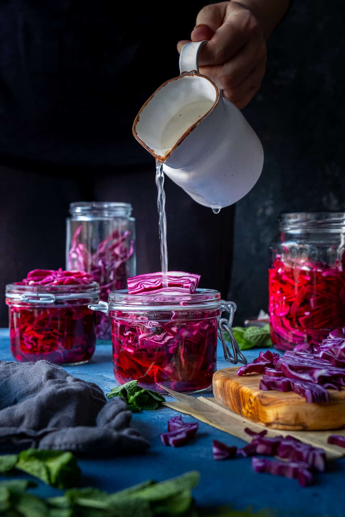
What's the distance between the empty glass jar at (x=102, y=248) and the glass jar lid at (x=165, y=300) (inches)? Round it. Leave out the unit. 13
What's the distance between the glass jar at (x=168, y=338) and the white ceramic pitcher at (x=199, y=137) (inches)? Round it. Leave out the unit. 7
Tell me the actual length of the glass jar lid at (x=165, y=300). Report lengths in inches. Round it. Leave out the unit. 4
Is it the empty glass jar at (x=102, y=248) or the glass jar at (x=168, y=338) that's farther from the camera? empty glass jar
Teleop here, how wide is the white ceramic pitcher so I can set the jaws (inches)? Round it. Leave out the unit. 3
